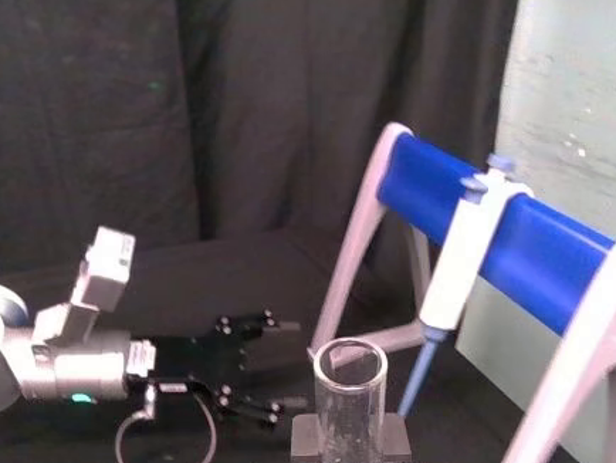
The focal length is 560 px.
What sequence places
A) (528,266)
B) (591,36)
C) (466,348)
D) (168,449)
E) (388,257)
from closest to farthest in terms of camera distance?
(528,266)
(168,449)
(591,36)
(388,257)
(466,348)

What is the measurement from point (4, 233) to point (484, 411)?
67.4 centimetres

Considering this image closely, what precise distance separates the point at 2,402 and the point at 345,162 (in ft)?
2.019

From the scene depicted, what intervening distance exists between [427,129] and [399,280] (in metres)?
0.288

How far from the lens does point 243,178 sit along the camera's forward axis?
0.880 meters

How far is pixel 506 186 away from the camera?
404mm

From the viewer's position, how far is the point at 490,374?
42.02 inches

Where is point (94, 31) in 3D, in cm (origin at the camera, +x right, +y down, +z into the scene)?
(-26.6, -24.8, 70.4)

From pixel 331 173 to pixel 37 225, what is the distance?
44.9cm

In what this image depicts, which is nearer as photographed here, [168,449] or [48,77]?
[168,449]

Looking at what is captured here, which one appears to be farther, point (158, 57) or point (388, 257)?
point (388, 257)

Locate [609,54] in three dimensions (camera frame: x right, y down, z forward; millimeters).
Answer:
(393, -230, 737)

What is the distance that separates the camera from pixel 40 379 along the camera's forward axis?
428 mm

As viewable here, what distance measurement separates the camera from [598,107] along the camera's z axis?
2.500ft

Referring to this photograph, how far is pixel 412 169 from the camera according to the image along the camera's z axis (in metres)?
0.518

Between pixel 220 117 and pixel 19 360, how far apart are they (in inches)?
19.37

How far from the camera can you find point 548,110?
2.749ft

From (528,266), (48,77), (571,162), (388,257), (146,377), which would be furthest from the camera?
(388,257)

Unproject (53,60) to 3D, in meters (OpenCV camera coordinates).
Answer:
(-0.319, -0.214, 0.704)

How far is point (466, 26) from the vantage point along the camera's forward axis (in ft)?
2.733

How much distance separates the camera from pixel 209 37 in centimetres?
77.1

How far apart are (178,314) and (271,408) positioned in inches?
11.96

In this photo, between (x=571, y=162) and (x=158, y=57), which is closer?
(x=158, y=57)
